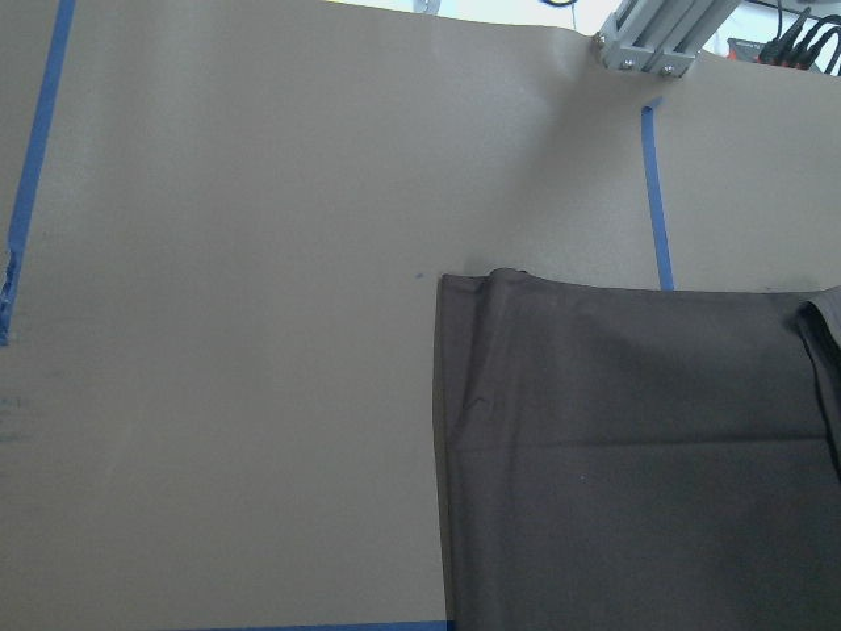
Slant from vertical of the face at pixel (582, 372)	90 degrees
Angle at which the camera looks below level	69 degrees
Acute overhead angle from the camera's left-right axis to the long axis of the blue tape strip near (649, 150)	88 degrees
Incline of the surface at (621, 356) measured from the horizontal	1 degree
